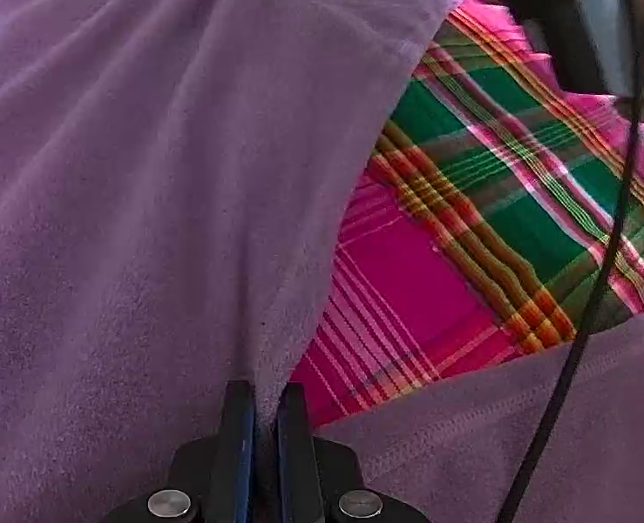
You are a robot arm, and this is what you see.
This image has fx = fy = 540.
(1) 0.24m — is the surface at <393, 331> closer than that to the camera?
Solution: Yep
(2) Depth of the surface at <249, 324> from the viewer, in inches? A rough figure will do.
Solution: Roughly 5in
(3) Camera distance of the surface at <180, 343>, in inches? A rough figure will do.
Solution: Roughly 5in
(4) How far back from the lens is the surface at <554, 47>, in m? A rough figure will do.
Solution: Roughly 0.17m
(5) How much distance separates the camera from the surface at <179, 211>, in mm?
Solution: Roughly 143mm
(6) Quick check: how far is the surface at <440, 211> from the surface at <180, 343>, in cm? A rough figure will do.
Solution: Roughly 11cm
